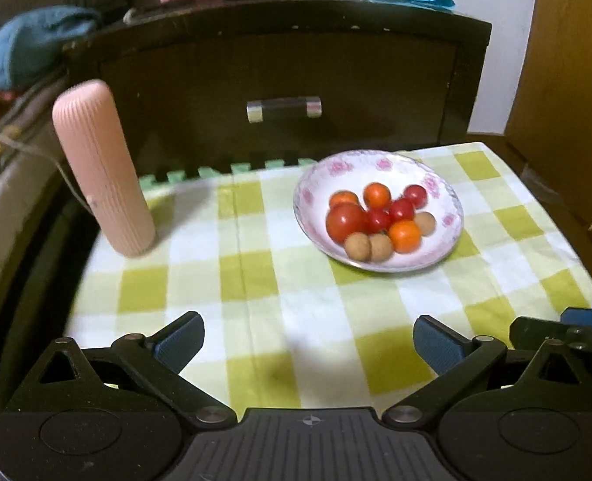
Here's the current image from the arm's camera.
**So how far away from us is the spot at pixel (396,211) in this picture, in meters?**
0.329 m

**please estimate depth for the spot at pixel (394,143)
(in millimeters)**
439 mm

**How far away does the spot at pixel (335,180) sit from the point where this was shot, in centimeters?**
38.7 cm

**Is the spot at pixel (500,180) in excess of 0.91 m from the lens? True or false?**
false

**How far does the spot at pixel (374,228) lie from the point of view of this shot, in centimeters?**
32.3 cm

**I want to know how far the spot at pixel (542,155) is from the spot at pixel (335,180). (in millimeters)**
740 mm

